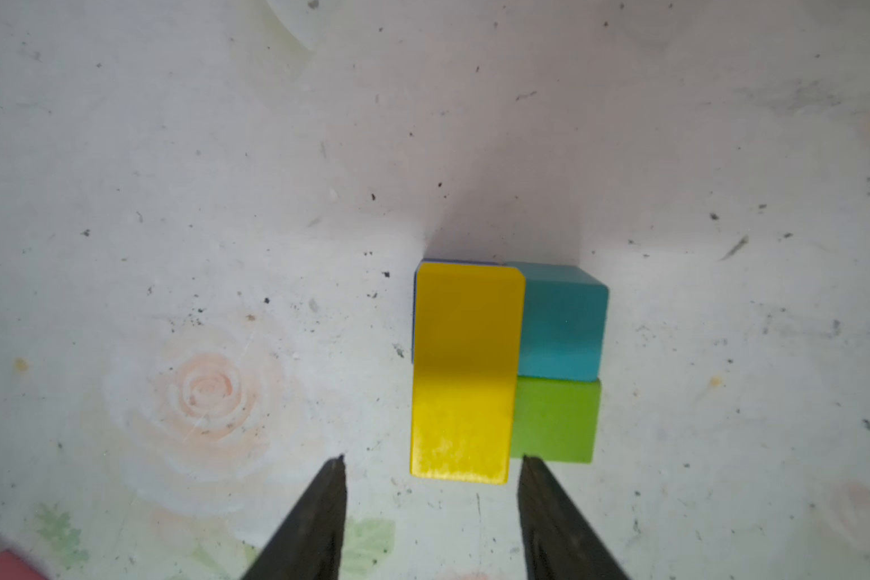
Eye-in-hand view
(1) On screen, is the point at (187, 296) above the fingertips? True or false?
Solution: True.
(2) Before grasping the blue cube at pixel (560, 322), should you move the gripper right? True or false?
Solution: true
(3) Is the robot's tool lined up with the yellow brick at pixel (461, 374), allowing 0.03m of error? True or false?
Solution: true
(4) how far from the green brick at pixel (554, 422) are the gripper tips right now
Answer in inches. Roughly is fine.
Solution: Around 2in to the green brick at pixel (554, 422).
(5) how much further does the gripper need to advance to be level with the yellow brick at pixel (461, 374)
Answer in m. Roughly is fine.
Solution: 0.02m from the fingertips.
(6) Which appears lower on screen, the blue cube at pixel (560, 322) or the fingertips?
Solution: In the picture, the fingertips appear lower than the blue cube at pixel (560, 322).
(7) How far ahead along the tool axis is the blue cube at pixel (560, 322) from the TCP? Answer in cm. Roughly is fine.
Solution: Around 4cm to go.
